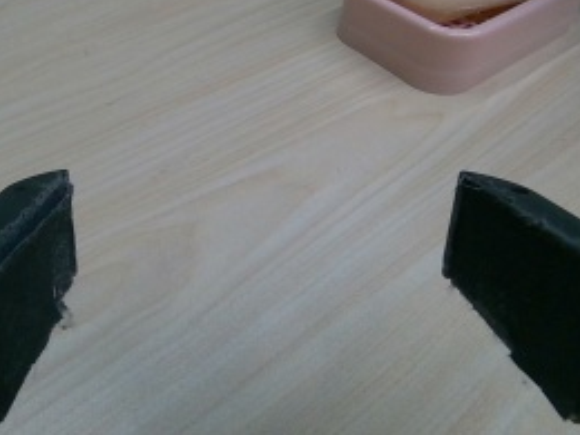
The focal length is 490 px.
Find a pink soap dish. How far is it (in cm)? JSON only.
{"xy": [442, 59], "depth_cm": 23.5}
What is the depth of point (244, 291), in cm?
17.9
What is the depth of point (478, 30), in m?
0.23
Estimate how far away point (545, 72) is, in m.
0.25
